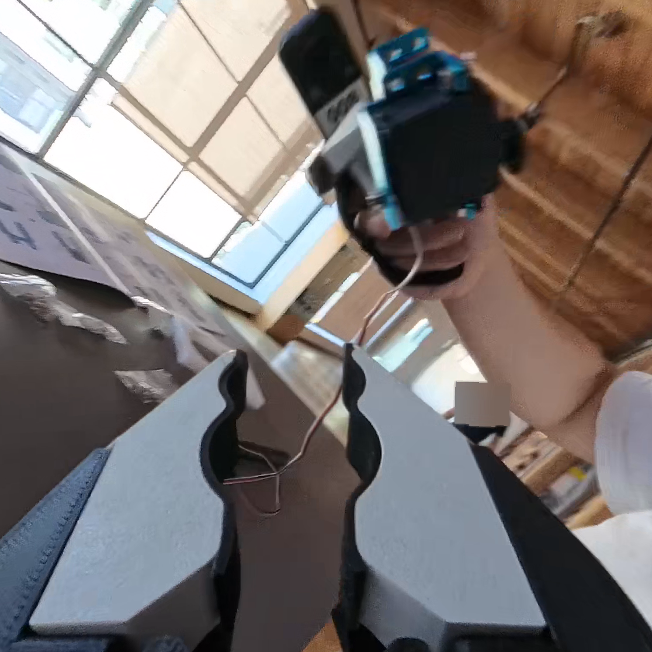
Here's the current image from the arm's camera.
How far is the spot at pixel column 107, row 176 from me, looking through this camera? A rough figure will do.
Somewhere near 434 cm.
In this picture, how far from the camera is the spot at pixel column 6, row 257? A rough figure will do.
It's about 40 cm away.
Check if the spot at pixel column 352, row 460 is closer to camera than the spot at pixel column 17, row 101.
Yep
